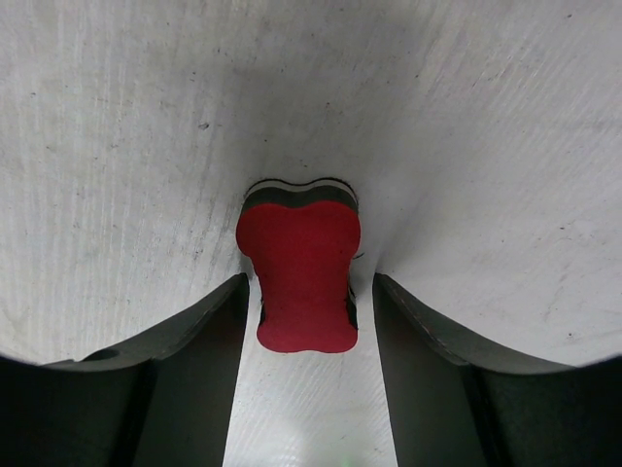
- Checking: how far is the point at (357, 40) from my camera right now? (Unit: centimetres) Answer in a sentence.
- From the viewpoint of this photo, the point at (357, 40) is 9.9 cm away.
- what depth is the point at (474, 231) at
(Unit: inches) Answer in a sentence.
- From the lens, the point at (474, 231) is about 5.3 in away.
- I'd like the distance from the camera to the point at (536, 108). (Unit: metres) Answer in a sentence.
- The point at (536, 108) sits 0.108 m from the camera.
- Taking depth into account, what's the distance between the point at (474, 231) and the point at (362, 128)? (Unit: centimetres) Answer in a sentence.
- As the crow flies, the point at (474, 231) to the point at (362, 128) is 5.7 cm.
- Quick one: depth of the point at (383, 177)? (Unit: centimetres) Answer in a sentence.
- Looking through the camera, the point at (383, 177) is about 12.3 cm away.
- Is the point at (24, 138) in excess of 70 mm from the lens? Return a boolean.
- True
